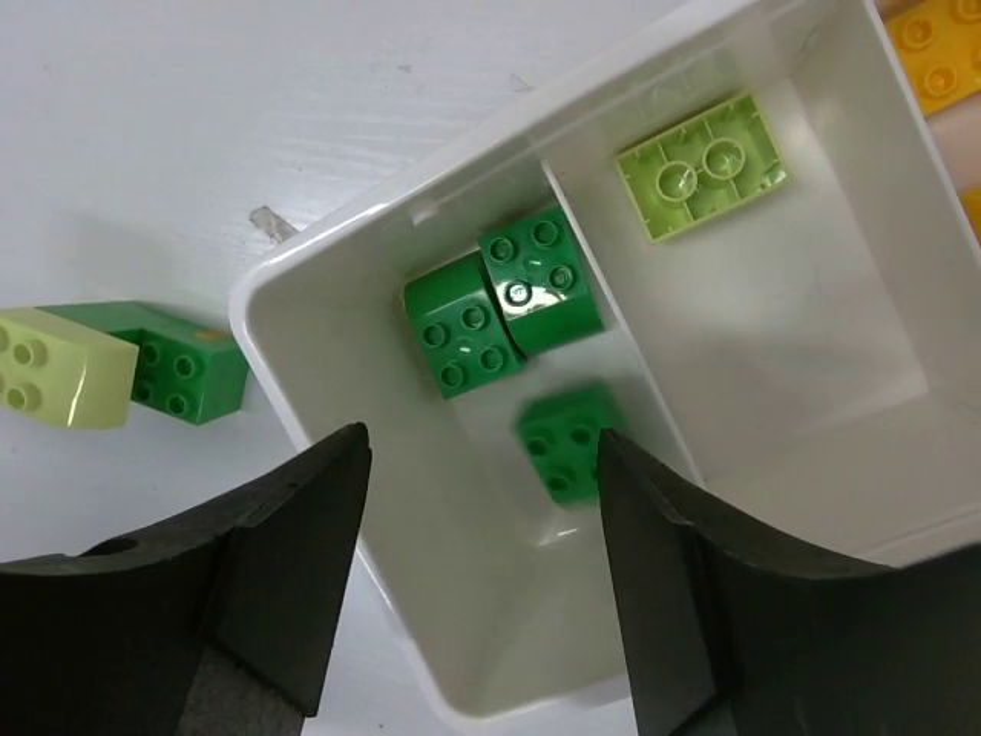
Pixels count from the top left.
From the camera's view, is it untrue that the lime brick seen at x=66, y=374 is not to the left of the dark green lego seen at x=537, y=269? Format: JSON Answer: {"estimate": "yes"}
Is the lime brick seen at x=66, y=374 less or more of a hazard to an arm working on the left side of the view than to one on the right? Format: JSON Answer: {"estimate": "more"}
